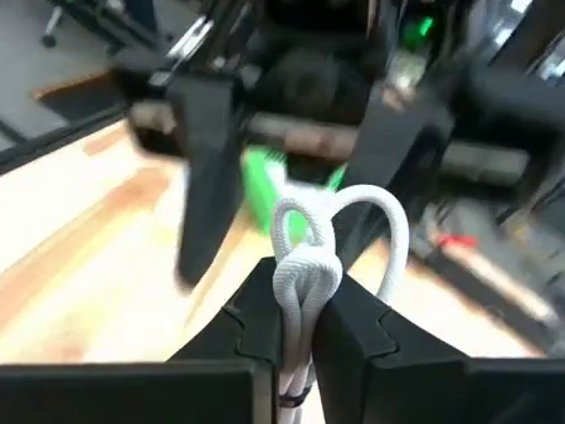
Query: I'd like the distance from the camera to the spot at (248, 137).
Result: 0.176 m
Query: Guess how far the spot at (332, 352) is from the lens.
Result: 0.076 m
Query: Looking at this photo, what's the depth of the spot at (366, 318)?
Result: 0.072 m
